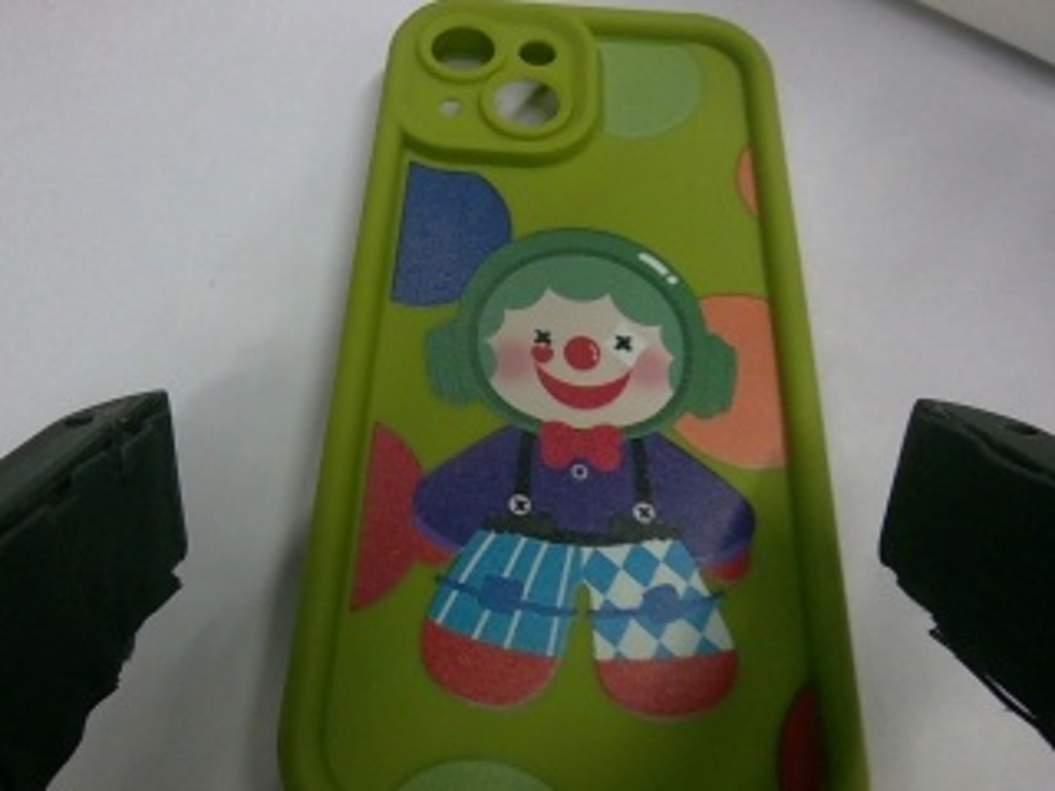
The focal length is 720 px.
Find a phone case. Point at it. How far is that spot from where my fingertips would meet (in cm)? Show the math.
Where the fingertips would meet: at (530, 438), depth ≈ 11.2 cm
Phone case: at (575, 624), depth ≈ 9.8 cm
Ahead = object depth − fingertip depth = 9.8 − 11.2 = -1.4 cm
Right of the fingertips ≈ 0.5 cm
Down from the fingertips ≈ 2.5 cm
Distance = √(ahead² + right² + down²) = √((-1.4)² + 0.5² + 2.5²) = 2.9 cm
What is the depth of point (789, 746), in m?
0.093
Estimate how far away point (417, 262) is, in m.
0.120
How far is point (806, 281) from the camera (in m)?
0.132
